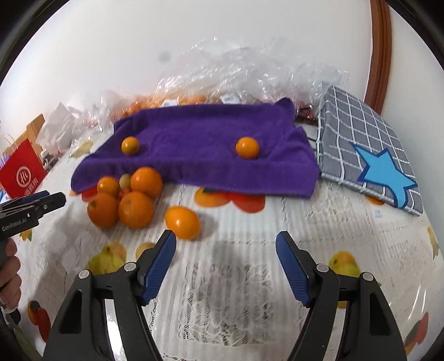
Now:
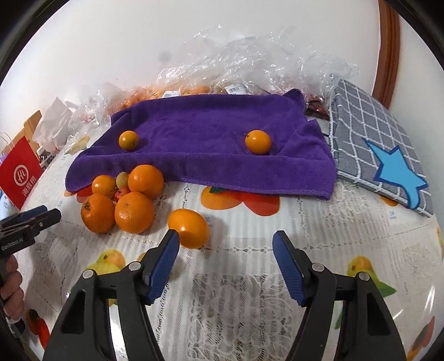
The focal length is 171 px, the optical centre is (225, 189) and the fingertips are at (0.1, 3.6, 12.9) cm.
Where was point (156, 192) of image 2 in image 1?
[156, 192]
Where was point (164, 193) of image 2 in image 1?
[162, 193]
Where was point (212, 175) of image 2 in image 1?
[205, 178]
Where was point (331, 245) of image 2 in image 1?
[312, 240]
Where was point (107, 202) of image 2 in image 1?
[111, 200]
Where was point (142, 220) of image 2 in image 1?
[142, 216]
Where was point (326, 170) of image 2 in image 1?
[309, 172]
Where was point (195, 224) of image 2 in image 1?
[189, 220]
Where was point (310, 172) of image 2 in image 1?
[293, 174]
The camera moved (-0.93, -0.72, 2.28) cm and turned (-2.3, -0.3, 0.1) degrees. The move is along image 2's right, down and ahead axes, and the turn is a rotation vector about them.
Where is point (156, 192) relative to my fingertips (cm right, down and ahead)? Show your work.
Match in image 1: (156, 192)
Lens distortion: small
Without the rotation = (156, 192) rotated by (2.3, 0.3, -0.1) degrees = (157, 185)
Disparity in y = 185 - 192 = -7 px, too small to triangulate
Depth ≈ 16.8 cm
Right of the camera ≈ -7.1 cm
Down from the camera ≈ 0.3 cm
Offset = (right, down, depth) - fingertips = (-7.1, 0.3, 16.8) - (0.1, 3.6, 12.9) = (-7.2, -3.3, 3.9) cm
Would closing now pinch that exact spot? no
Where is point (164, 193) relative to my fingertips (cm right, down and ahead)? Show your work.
Match in image 1: (162, 193)
Lens distortion: small
Without the rotation = (162, 193) rotated by (2.3, 0.3, -0.1) degrees = (163, 186)
Disparity in y = 186 - 193 = -7 px, too small to triangulate
Depth ≈ 18.7 cm
Right of the camera ≈ -7.0 cm
Down from the camera ≈ 0.5 cm
Offset = (right, down, depth) - fingertips = (-7.0, 0.5, 18.7) - (0.1, 3.6, 12.9) = (-7.1, -3.1, 5.8) cm
Would closing now pinch that exact spot? no
